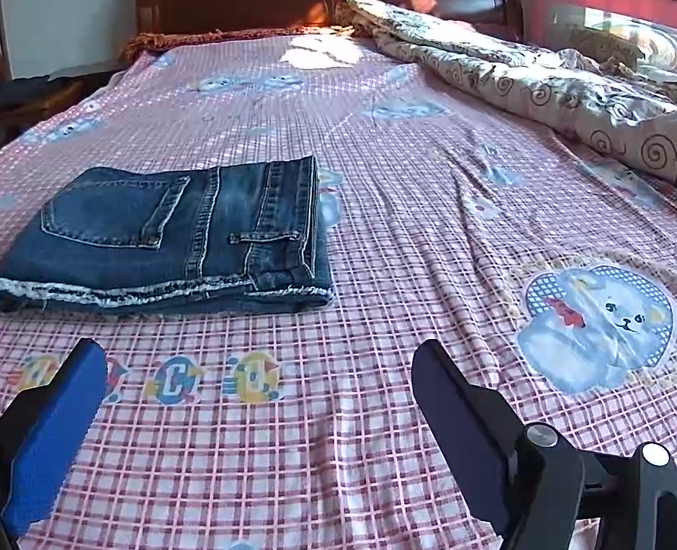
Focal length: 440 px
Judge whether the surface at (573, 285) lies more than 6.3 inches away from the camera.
Yes
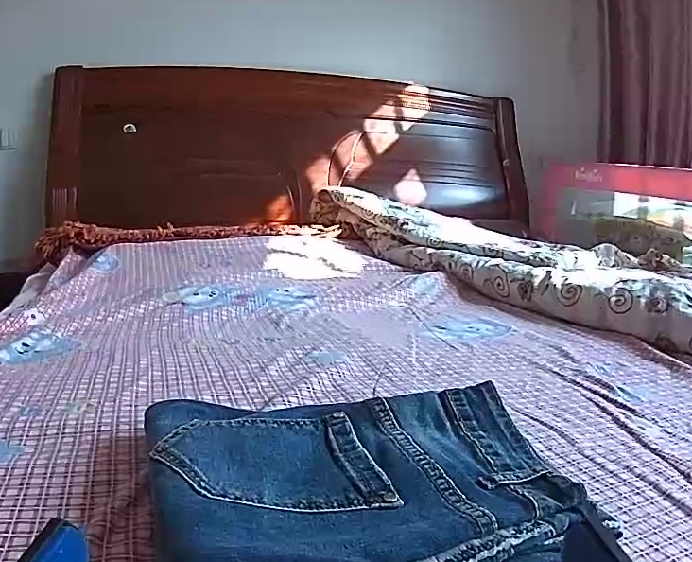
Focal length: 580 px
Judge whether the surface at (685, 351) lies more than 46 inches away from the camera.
No
